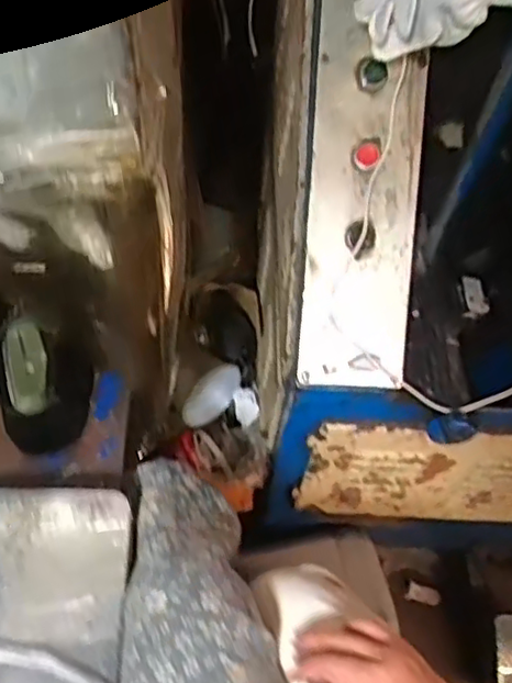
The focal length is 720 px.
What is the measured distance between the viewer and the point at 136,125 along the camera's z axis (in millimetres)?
461

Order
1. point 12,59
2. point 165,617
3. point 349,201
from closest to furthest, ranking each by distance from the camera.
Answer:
1. point 12,59
2. point 165,617
3. point 349,201

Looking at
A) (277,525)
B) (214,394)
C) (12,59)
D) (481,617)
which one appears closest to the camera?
(12,59)

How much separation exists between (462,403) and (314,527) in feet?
1.449

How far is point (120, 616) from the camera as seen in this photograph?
1.889 feet

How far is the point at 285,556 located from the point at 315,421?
0.433 meters

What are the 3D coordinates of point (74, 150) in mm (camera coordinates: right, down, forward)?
(-118, -123, 470)

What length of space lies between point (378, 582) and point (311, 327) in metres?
0.586

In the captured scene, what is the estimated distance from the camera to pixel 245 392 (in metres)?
1.145

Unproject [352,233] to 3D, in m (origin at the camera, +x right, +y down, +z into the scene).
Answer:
(0.111, -0.124, 0.852)

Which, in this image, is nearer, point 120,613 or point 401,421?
point 120,613

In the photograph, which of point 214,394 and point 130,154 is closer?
point 130,154

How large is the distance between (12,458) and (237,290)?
0.647m

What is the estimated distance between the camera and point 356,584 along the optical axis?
1.241m

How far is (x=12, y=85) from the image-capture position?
16.83 inches

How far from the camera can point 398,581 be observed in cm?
145.5

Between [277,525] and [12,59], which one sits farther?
[277,525]

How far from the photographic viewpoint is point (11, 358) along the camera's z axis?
0.721 m

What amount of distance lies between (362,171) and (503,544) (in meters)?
0.891

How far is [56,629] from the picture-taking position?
22.37 inches

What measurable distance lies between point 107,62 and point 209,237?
1190mm

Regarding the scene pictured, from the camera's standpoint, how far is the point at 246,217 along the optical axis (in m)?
1.560

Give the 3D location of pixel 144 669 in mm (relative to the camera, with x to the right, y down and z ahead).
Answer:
(-82, 243, 512)
